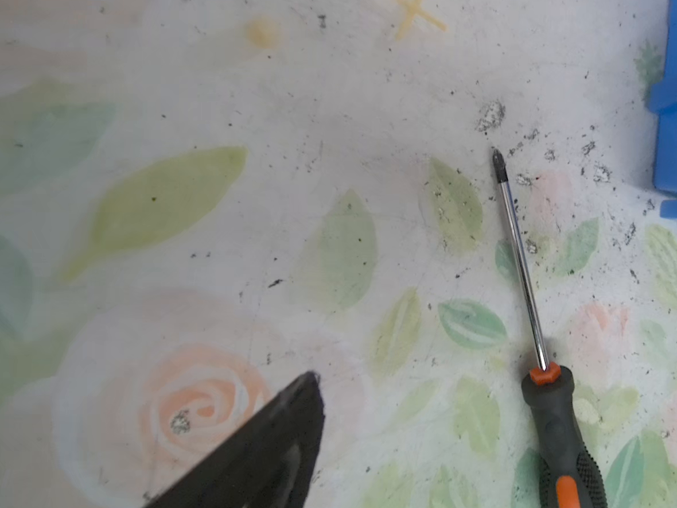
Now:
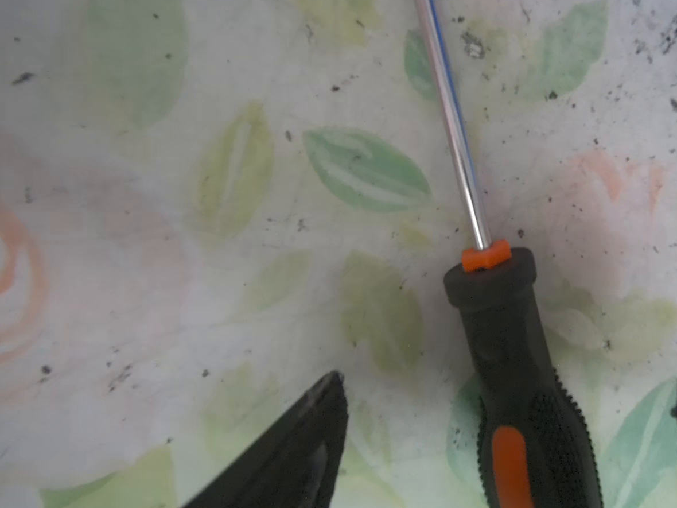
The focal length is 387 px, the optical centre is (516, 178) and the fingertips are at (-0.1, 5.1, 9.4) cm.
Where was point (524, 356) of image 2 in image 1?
[572, 432]
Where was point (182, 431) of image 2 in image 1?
out of view
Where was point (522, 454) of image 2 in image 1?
[575, 493]
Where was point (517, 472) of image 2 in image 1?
[572, 505]
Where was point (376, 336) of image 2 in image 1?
[472, 430]
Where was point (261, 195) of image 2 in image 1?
[411, 345]
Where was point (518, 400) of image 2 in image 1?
[570, 459]
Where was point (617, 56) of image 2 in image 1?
[603, 248]
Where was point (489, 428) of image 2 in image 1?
[552, 479]
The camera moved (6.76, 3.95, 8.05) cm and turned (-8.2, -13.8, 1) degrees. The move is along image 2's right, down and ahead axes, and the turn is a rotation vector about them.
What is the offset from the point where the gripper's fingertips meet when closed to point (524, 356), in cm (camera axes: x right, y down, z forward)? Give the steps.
Same point in image 1: (572, 432)
Lens distortion: small
With the camera's turn undone = (572, 432) rotated by (8.2, 13.8, -1) degrees = (668, 370)
Disparity in x = 668 − 524 = 144 px
Pixels from centre = 668 − 516 = 152 px
Depth = (focal length × move right − pixels from centre × move ahead) / disparity = (387 × 6.76 − 152 × 8.05) / 144 = (2616.12 − 1223.6) / 144 = 1392.52 / 144 = 9.7 cm
Right of the camera ≈ 0.2 cm
Down from the camera ≈ 4.2 cm
From the fingertips = (right, down, depth) − fingertips = (0.2, 4.2, 9.7) − (-0.1, 5.1, 9.4) = (0.3, -0.9, 0.3) cm
Would closing now pinch that exact spot? maybe
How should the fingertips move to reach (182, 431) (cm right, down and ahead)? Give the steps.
Same point in image 1: out of view, so can't triangulate
Estimated depth ≈ 10.7 cm
Right of the camera ≈ -9.3 cm
Down from the camera ≈ 6.6 cm
From the fingertips = (right, down, depth) − fingertips = (-9.3, 6.6, 10.7) − (-0.1, 5.1, 9.4) = (-9.2, 1.5, 1.3) cm
Would closing now pinch that exact spot? no
